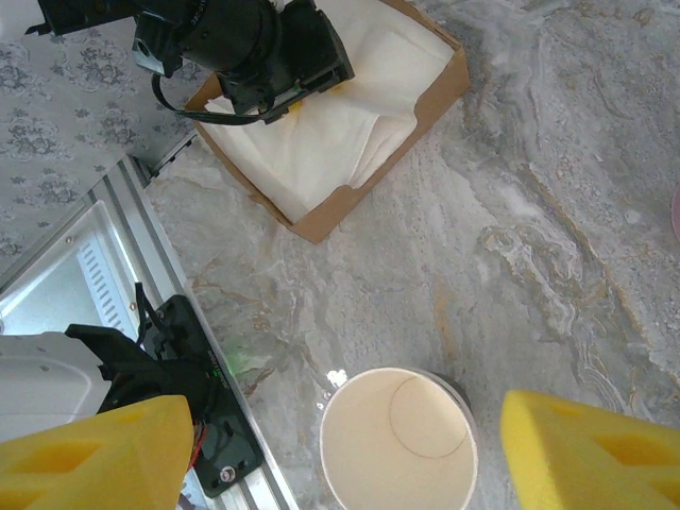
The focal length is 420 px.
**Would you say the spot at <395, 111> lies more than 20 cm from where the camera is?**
Yes

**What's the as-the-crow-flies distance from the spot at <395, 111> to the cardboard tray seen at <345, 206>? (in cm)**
9.6 cm

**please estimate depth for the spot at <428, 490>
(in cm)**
25.6 cm

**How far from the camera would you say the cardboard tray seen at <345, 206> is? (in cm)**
38.1 cm

